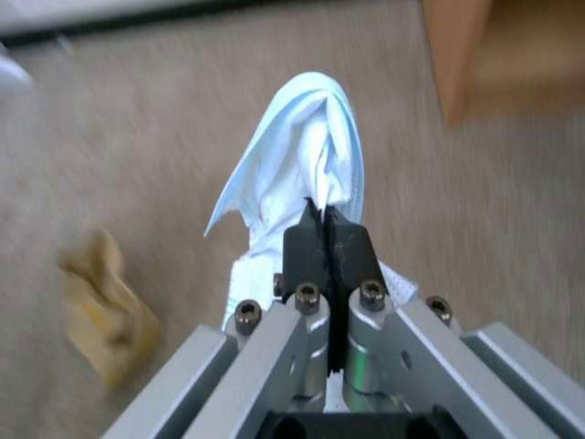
How far away does point (325, 164) sit from the point where this was shot in mm? Leave out the unit.
=> 126
Using depth, how far is point (361, 366) from point (509, 297) in mm? Leave out the unit.
=> 345
Tell me the distance from the viewpoint to point (311, 103). (in mm) Leave out the unit.
=> 124
Tell me how much more distant point (509, 297) is than point (361, 366). (in mm) Leave out the unit.
=> 253
